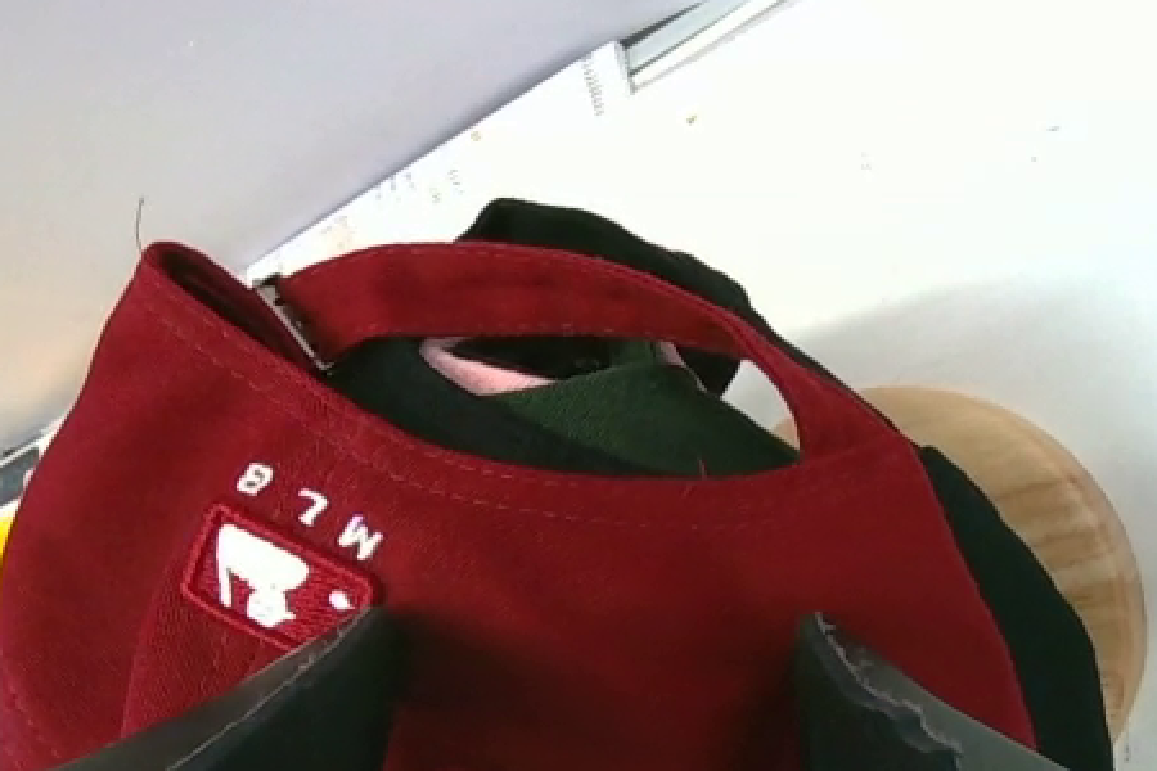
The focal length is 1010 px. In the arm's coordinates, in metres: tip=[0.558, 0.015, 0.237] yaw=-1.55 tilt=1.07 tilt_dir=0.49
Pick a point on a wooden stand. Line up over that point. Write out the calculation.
Wooden stand: pixel (1032, 479)
Spot straight below the gripper: (592, 638)
Error right in the image ≈ -0.004 m
Error up in the image ≈ 0.033 m
Image right, in the arm's axes = (cos(yaw), sin(yaw)) = (cos(-1.55), sin(-1.55)) = (0.021, -1.000)
Image up, in the arm's axes = (-sin(yaw), cos(yaw)) = (1.000, 0.021)
Move = error right × image right + error up × image up = -0.004 × (0.021, -1.000) + 0.033 × (1.000, 0.021) = (0.033, 0.005) m
Target = tip + move = (0.558, 0.015) + (0.033, 0.005) = (0.591, 0.020) m
Length of the move = √(0.033² + 0.005²) = 0.033 m
Lined up before the move (within 0.02 m)? 0.033 ≥ 0.02, so no
